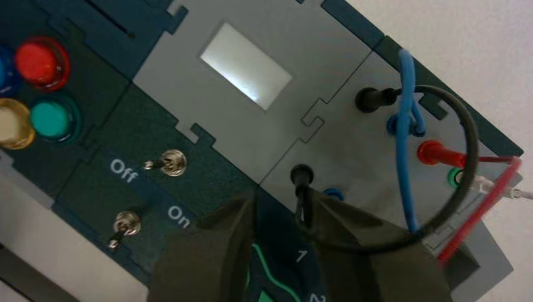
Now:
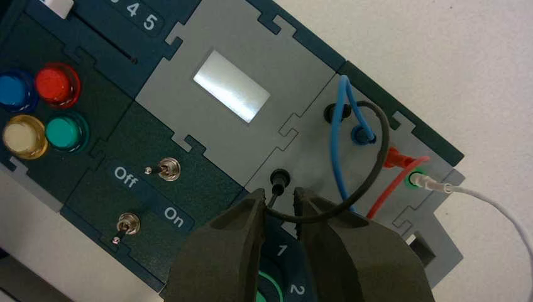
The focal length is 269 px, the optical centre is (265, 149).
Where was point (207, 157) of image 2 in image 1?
[216, 149]
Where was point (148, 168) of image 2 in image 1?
[149, 162]
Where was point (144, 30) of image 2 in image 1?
out of view
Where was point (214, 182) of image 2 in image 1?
[224, 178]
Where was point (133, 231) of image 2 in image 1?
[133, 231]
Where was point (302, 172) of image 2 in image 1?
[328, 169]
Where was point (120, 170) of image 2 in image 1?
[118, 163]
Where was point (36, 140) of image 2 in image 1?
[21, 128]
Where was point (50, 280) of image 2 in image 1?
[48, 275]
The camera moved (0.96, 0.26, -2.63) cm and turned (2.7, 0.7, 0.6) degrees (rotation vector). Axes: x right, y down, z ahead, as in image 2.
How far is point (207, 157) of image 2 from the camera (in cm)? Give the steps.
In image 1: (216, 149)
Lens distortion: small
With the camera's turn undone = (216, 149) rotated by (-2.7, -0.7, -0.6) degrees = (213, 162)
Parallax in x = 213 - 207 = 6 px, too small to triangulate
Depth by eye ≈ 18.8 cm
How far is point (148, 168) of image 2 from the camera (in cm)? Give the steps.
In image 1: (149, 162)
Lens distortion: small
With the camera's turn undone = (149, 162) rotated by (-2.7, -0.7, -0.6) degrees = (145, 176)
Parallax in y = 176 - 168 = 8 px, too small to triangulate
Depth by eye ≈ 17.8 cm
